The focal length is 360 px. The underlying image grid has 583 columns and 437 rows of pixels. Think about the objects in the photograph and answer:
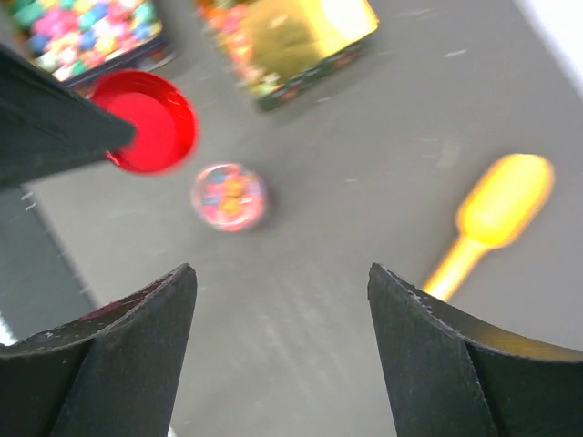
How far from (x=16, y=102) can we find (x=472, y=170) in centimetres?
47.7

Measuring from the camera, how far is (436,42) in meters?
0.475

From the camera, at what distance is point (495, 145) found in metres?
0.469

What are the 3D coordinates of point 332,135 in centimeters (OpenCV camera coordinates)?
(5.5, -11.5, 47.3)

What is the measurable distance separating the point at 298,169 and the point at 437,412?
39.9 cm

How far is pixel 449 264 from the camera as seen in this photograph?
0.433 metres

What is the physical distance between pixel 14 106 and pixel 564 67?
0.601m

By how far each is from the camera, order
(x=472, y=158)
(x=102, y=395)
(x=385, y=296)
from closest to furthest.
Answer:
(x=102, y=395), (x=385, y=296), (x=472, y=158)

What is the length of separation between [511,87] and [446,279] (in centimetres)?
27.3

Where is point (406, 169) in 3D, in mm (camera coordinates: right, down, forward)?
(152, -69, 470)

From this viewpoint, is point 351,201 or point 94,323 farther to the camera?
point 351,201

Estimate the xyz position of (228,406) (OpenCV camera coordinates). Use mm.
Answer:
(-82, 241, 463)

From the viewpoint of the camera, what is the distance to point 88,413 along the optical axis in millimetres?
73

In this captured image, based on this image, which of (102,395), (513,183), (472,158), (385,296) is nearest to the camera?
(102,395)

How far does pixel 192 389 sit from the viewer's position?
46.4cm

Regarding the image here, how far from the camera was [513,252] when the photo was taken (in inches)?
18.28

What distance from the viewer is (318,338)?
465 millimetres

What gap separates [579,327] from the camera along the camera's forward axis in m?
0.460

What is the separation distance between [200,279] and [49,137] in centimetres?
31.6

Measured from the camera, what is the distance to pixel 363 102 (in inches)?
18.67

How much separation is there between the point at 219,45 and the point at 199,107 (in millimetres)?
90

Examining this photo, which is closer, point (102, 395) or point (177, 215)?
point (102, 395)
